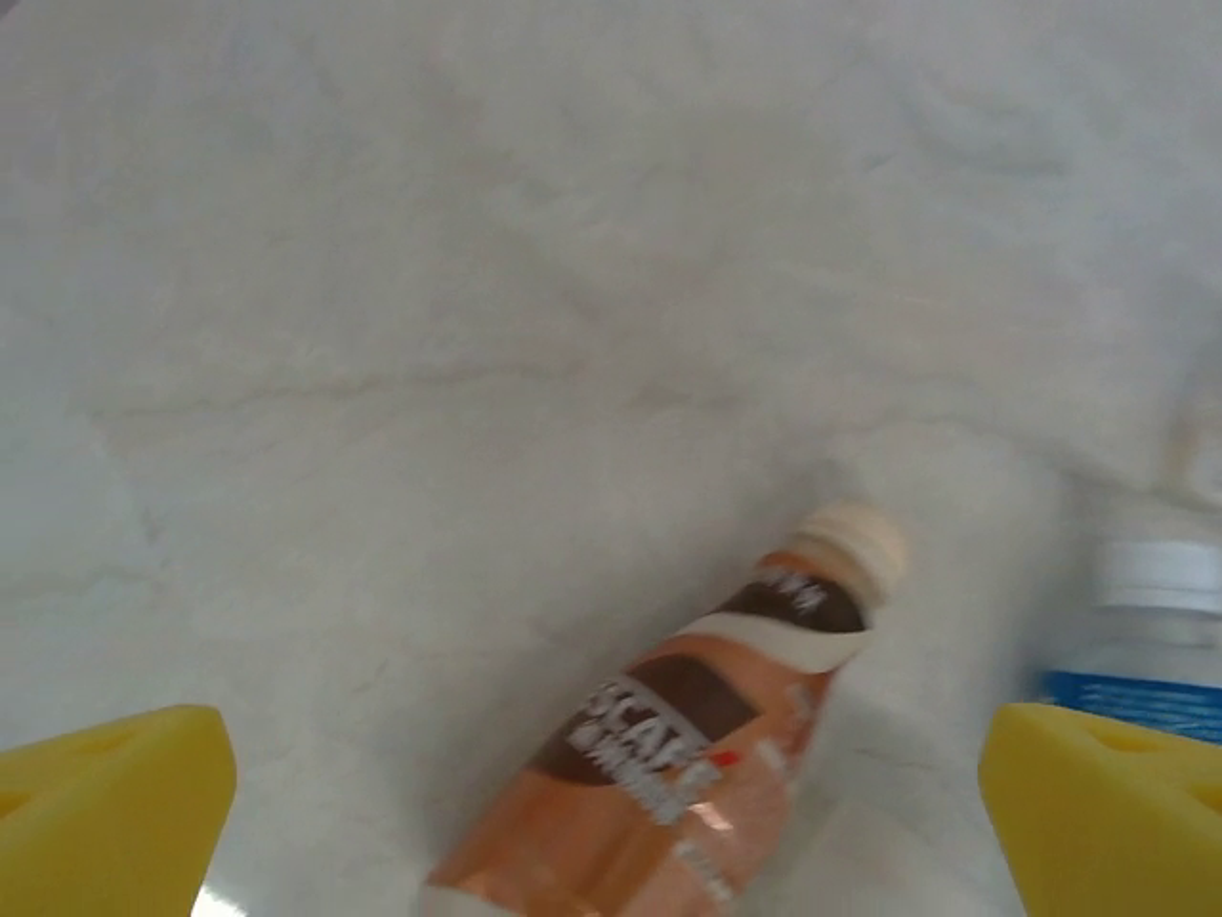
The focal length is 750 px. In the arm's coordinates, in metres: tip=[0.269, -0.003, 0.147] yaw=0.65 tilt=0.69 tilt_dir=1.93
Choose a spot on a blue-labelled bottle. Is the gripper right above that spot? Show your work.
Blue-labelled bottle: pixel (1142, 640)
Where the gripper would land: (499, 668)
Offset right in the picture ≈ 0.185 m
Offset up in the picture ≈ 0.006 m
Picture right, in the arm's axes = (cos(yaw), sin(yaw)) = (cos(0.65), sin(0.65)) = (0.796, 0.605)
Picture up, in the arm's axes = (-sin(yaw), cos(yaw)) = (-0.605, 0.796)
Move = offset right × picture right + offset up × picture up = 0.185 × (0.796, 0.605) + 0.006 × (-0.605, 0.796) = (0.144, 0.117) m
Goal = tip + move = (0.269, -0.003) + (0.144, 0.117) = (0.413, 0.114) m
Length of the move = √(0.144² + 0.117²) = 0.186 m
Lined up (within 0.02 m)? 0.186 ≥ 0.02, so no
